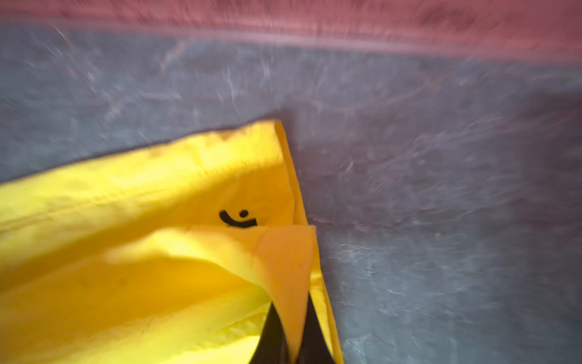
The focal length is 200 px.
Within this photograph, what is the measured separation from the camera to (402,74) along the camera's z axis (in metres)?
0.184

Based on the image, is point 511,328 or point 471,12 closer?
point 511,328

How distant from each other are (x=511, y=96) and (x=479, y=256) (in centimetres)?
13.2

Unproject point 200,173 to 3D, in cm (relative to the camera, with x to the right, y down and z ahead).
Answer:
(-7.2, -0.3, 16.9)

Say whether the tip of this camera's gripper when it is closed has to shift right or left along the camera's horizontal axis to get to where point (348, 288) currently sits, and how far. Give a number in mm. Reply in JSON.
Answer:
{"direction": "right", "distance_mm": 46}

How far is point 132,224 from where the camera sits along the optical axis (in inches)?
6.45

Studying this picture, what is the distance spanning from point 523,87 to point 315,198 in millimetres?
202

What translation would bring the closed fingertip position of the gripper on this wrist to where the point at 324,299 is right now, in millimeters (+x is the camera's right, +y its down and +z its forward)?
(28, 32, 54)

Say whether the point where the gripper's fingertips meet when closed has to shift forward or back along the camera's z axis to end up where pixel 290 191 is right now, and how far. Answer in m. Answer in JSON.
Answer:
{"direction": "forward", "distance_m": 0.070}

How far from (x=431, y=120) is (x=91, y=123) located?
12.06 inches

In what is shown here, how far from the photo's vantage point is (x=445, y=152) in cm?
16.7

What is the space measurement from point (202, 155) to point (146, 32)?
5.82 inches

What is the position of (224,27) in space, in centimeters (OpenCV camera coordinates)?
(-6.3, -14.1, 20.5)

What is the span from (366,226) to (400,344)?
0.078m

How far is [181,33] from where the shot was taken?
206mm

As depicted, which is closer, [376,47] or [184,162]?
[184,162]

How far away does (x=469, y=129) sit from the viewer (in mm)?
170

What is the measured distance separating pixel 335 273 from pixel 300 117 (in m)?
0.122

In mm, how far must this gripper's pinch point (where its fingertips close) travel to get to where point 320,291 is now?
66

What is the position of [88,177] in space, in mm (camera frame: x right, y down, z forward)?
(-167, 0, 170)

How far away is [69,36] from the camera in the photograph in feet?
0.697

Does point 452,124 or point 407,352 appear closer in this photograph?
point 407,352

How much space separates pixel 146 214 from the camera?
166 millimetres

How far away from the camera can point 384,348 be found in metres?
0.142

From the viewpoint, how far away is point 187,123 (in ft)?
0.606
